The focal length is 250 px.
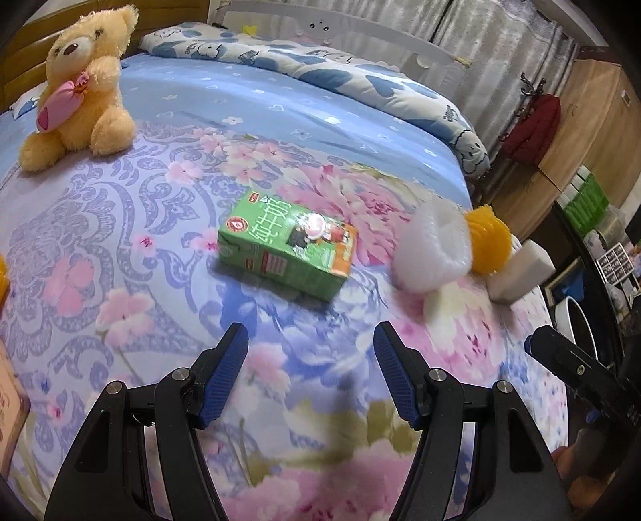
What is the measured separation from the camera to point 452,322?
0.19m

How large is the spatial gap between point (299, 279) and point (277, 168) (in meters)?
0.15

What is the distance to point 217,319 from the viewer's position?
141 mm

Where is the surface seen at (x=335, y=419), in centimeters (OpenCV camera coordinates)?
(1.5, 9.0, 12.2)

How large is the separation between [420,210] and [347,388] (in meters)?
0.14

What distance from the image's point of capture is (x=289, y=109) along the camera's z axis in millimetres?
512

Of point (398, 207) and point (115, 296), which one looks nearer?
point (115, 296)

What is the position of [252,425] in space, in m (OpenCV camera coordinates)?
(-0.030, 0.086, 0.110)

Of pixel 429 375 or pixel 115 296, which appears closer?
pixel 429 375

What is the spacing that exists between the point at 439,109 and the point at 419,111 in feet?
0.28

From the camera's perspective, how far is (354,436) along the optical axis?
117mm

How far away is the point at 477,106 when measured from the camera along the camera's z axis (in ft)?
4.69

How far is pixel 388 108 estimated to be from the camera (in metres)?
0.73

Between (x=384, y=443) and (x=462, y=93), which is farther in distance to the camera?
(x=462, y=93)

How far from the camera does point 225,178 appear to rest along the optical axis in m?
0.22

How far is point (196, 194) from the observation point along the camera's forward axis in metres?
0.20

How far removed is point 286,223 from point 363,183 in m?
0.16

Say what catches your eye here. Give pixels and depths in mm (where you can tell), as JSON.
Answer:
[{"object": "floral quilt", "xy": [120, 257], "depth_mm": 143}, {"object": "teddy bear", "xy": [80, 84]}, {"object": "green milk carton", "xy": [287, 251], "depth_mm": 147}]
